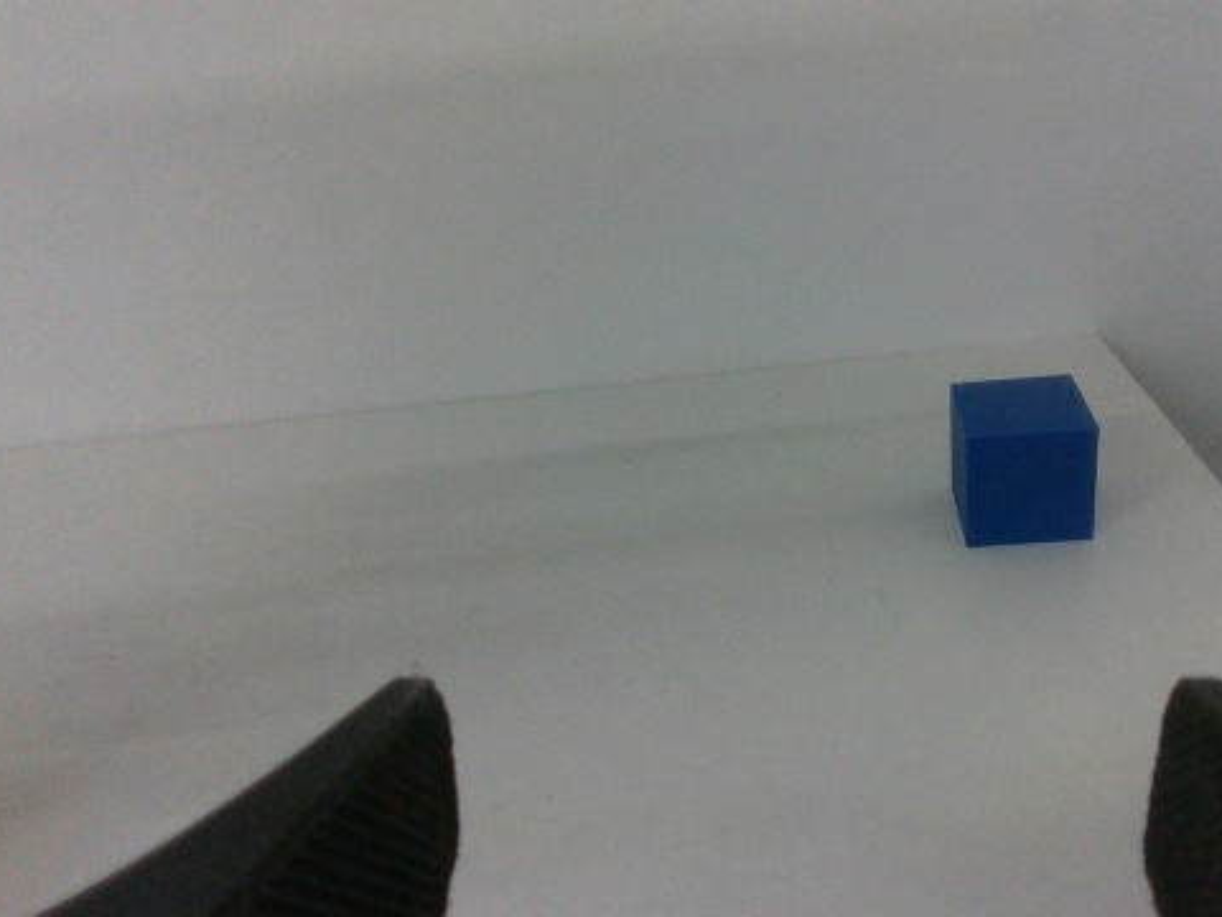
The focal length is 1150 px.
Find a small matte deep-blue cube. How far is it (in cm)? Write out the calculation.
Position in the image: (1022, 419)
Endpoints: (1020, 380), (1030, 540)
Size in the image = sqrt((1030 - 1020)^2 + (540 - 380)^2) = 160 px
Actual size: about 6.5 cm
Distance = focal length * actual size / size in the image = 1150 * 6.5 / 160 = 46.7 cm
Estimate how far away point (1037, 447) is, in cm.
44.0
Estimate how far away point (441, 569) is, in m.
0.495
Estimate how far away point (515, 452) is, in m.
0.589
